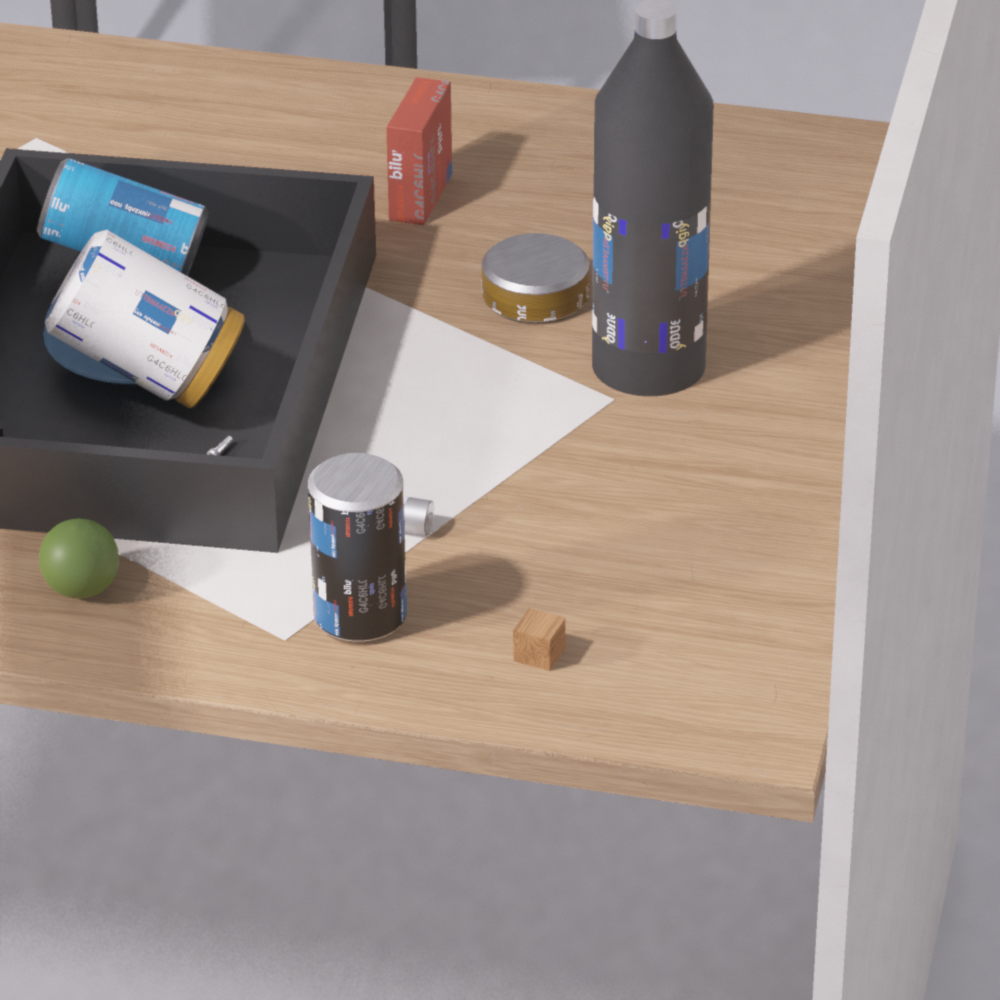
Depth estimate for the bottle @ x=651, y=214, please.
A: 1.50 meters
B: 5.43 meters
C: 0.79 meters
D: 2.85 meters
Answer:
D
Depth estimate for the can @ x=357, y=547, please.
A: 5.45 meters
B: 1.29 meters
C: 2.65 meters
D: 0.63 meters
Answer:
C
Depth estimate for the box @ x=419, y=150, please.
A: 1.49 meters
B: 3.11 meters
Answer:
B
